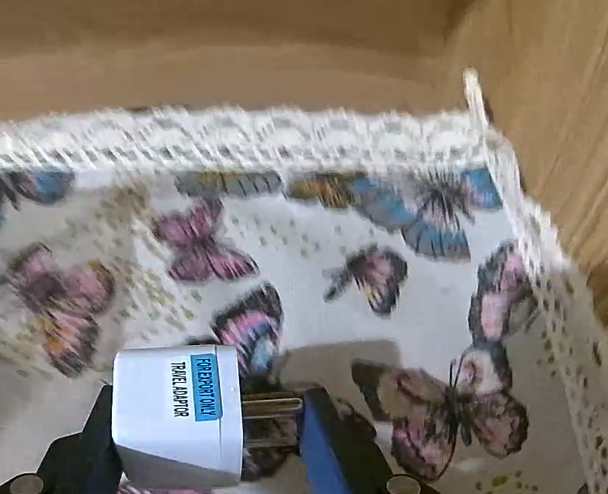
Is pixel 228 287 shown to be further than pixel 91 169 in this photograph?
No

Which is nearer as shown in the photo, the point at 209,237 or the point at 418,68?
the point at 209,237

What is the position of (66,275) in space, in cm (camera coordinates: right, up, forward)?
(-10.8, -1.2, 18.8)

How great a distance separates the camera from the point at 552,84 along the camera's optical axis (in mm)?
185

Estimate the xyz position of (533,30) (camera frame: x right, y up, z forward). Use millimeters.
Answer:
(120, 109, 192)

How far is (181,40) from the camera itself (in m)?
0.280

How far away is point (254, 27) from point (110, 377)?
236 mm

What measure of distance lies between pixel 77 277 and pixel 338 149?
151 mm

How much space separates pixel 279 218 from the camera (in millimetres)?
226

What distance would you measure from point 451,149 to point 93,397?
220mm

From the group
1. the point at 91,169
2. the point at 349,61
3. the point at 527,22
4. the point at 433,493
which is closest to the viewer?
the point at 433,493

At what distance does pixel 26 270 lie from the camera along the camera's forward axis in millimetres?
186

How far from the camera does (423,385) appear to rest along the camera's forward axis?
0.174 meters

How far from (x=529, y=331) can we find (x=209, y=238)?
0.513ft

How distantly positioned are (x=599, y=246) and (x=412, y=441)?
110 mm

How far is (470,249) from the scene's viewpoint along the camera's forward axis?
22.0 centimetres

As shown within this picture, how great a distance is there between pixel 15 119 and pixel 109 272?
0.202 metres

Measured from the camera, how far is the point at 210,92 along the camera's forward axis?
310mm

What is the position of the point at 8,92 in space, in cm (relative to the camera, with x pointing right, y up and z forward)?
(-21.3, 12.3, 27.7)

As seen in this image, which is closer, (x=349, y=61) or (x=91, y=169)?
(x=91, y=169)

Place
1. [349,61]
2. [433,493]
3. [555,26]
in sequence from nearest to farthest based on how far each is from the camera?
[433,493] < [555,26] < [349,61]

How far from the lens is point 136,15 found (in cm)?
26.1

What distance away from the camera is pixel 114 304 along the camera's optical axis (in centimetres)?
18.2
